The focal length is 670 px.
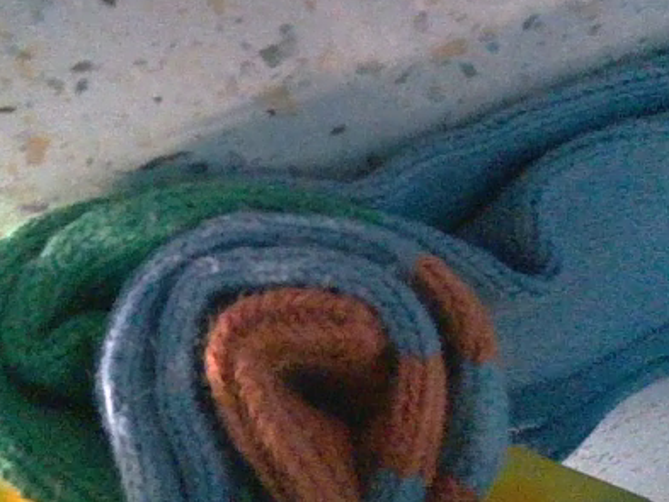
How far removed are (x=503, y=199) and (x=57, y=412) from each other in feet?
0.184

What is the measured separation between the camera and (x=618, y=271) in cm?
10.0

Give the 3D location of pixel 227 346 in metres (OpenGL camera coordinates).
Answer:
(-0.010, -0.009, -0.061)

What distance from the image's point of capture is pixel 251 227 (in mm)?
64

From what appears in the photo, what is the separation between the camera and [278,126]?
0.231ft

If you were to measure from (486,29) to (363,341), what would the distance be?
35 millimetres

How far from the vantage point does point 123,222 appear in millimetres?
64

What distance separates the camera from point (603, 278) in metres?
0.100

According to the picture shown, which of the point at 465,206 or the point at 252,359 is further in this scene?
the point at 465,206

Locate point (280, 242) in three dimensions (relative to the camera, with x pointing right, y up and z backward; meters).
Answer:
(-0.005, 0.001, -0.065)

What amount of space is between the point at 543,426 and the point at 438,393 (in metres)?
0.067

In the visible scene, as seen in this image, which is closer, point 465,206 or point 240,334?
point 240,334

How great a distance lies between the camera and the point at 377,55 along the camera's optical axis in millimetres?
68

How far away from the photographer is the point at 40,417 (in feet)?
0.219

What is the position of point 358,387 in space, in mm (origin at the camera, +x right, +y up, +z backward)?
(2, -13, -68)

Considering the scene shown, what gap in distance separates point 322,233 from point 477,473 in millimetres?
27

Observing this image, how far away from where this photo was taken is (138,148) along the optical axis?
0.066 metres

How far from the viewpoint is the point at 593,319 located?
0.350 ft

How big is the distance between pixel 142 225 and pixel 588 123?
54 millimetres
